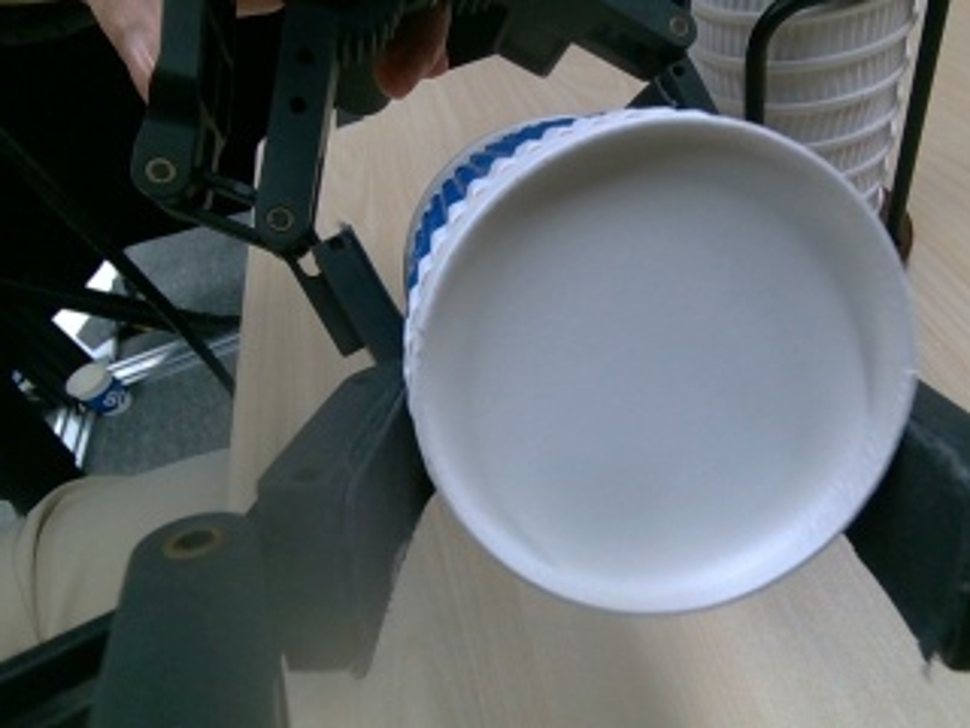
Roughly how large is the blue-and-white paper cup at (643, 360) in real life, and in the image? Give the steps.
True size ~ 5.8 cm
Endpoints: (404, 360), (913, 360)
Apparent size = 913 - 404 = 509 px
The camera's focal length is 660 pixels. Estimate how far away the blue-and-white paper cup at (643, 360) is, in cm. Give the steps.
Depth = focal length * true size / apparent size = 660 * 5.8 / 509 = 7.5 cm
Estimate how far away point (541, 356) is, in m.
0.07
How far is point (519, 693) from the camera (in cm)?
20.1
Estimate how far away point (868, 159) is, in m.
0.24
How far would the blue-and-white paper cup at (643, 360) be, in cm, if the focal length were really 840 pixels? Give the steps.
Depth = focal length * true size / apparent size = 840 * 5.8 / 509 = 9.6 cm
